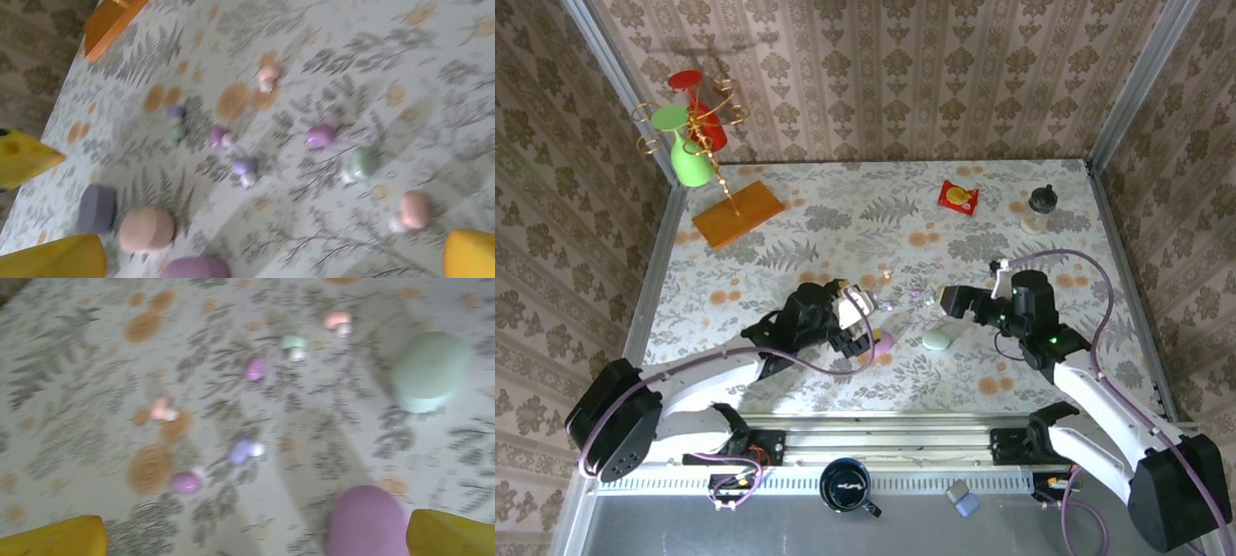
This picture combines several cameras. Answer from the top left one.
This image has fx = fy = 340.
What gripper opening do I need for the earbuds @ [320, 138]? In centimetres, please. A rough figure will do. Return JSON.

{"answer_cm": 2}

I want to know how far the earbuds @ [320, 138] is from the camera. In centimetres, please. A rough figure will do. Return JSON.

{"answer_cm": 24}

